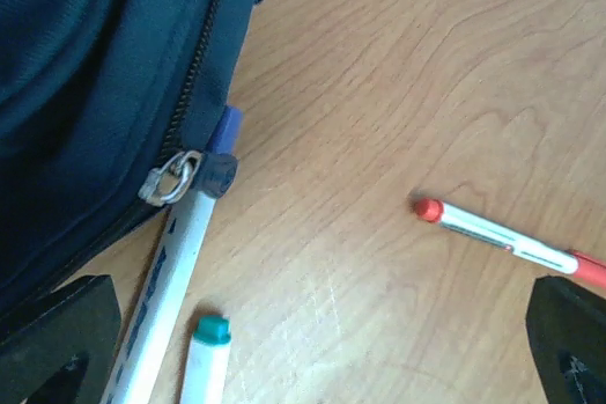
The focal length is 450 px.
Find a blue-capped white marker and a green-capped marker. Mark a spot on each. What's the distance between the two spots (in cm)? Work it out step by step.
Blue-capped white marker: at (168, 266), depth ≈ 13.8 cm
Green-capped marker: at (202, 371), depth ≈ 14.1 cm
Offset across the image ≈ 3.5 cm
Depth offset = 14.1 - 13.8 = 0.3 cm
Straight-line distance = √(offset across the image² + depth offset²) = √(3.5² + 0.3²) = 3.5 cm
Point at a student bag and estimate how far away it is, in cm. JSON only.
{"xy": [69, 35], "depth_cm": 9.2}
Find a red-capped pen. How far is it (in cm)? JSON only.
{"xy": [515, 243], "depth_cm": 20.9}
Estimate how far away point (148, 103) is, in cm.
9.7
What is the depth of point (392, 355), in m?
0.182
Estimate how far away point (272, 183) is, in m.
0.166
